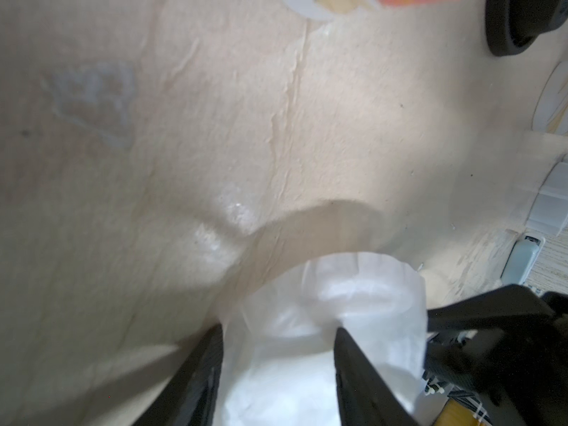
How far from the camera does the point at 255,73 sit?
65 millimetres

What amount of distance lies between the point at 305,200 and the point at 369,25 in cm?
5.9

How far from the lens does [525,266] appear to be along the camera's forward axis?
17.88 inches

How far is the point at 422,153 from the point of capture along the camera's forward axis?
12.3 cm

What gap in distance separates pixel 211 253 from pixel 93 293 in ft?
0.100

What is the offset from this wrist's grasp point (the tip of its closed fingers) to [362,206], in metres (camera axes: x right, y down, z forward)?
(0.038, -0.051, 0.014)

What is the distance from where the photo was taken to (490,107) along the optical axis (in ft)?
0.493

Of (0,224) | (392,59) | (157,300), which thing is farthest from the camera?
(392,59)

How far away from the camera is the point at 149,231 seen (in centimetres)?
6.3

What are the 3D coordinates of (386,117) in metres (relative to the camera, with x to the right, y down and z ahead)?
(0.042, -0.037, 0.099)

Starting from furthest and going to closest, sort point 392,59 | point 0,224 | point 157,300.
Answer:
point 392,59 → point 157,300 → point 0,224

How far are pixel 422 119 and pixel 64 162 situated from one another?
0.435 feet

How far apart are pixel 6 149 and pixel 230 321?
7.3 centimetres

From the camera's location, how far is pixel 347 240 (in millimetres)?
112

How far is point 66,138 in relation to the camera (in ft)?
0.160

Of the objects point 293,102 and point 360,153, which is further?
point 360,153

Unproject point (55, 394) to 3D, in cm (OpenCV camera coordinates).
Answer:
(-6.1, 4.5, 6.3)

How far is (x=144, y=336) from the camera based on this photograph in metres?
0.072

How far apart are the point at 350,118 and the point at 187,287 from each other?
0.258 feet

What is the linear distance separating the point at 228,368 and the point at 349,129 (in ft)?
0.310

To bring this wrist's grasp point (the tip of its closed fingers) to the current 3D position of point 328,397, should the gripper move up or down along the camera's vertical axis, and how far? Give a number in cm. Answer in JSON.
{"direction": "down", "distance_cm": 2.3}

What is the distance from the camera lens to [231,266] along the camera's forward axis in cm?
8.0

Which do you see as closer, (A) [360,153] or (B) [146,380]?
(B) [146,380]

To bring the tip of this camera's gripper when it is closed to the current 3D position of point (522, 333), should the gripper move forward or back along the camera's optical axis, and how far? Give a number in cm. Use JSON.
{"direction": "forward", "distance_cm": 2.7}

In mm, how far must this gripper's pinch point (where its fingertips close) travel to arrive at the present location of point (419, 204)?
106

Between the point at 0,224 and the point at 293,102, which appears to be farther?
the point at 293,102

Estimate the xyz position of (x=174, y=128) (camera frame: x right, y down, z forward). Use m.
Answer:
(-0.028, -0.020, 0.059)
